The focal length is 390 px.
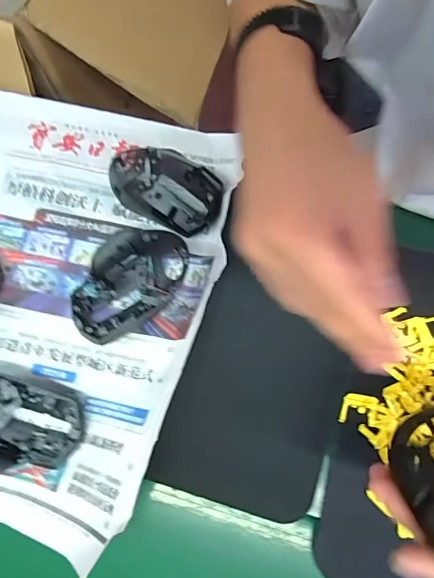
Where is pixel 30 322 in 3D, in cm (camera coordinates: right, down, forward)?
(-16.9, 3.0, 35.6)

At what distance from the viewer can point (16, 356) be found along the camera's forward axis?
347mm

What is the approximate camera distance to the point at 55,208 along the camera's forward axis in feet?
1.265

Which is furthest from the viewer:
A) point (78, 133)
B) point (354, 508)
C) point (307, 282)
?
point (354, 508)

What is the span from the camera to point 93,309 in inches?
13.87

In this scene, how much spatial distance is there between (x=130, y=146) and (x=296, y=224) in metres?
0.279

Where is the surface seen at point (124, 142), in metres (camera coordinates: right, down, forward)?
(-0.094, -0.148, 0.402)

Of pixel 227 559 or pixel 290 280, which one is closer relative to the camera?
pixel 290 280

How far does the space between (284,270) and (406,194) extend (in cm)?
23.9

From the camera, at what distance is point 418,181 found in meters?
0.343

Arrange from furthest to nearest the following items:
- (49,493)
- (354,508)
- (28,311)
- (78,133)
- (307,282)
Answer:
1. (354,508)
2. (78,133)
3. (28,311)
4. (49,493)
5. (307,282)

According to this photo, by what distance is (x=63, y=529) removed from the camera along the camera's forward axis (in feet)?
0.969

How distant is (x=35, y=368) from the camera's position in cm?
34.5

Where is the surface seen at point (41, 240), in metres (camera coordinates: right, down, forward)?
(-0.167, -0.046, 0.375)

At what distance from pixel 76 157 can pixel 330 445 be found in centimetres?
36.4

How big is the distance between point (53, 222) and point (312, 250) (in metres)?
0.290

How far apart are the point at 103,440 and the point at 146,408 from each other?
0.155ft

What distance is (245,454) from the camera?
334 mm

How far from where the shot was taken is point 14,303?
36.1 cm

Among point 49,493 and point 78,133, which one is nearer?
point 49,493

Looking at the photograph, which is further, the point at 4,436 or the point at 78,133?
the point at 78,133

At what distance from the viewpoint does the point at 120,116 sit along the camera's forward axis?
1.306 ft
